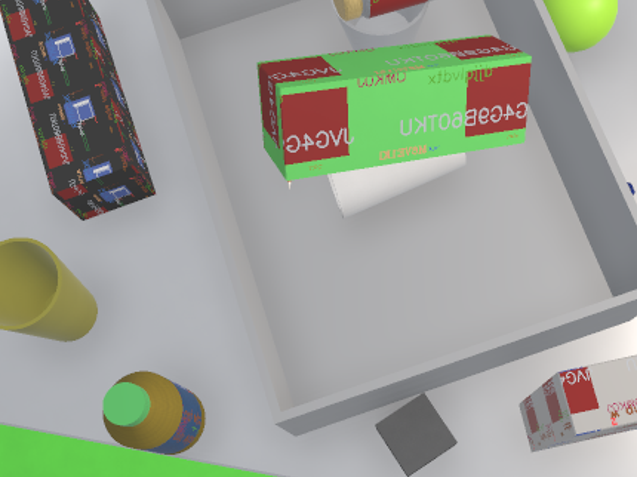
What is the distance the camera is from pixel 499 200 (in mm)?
740

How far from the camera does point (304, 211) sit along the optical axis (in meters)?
0.755

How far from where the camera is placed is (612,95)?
2.503 feet

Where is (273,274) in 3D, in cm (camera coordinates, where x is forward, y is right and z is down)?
(74.0, -4.0, 3.2)

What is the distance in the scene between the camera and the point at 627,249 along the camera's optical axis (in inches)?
25.04

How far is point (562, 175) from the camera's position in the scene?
73.5 cm

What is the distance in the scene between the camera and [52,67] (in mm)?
744

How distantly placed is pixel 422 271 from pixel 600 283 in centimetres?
15.2

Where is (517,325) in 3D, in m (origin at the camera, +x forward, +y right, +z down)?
(0.705, 0.169, 0.074)

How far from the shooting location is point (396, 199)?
75.0 centimetres

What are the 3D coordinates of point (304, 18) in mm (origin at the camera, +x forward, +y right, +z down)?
(814, -13, -211)

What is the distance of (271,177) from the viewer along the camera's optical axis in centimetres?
76.8

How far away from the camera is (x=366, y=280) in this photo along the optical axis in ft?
2.395
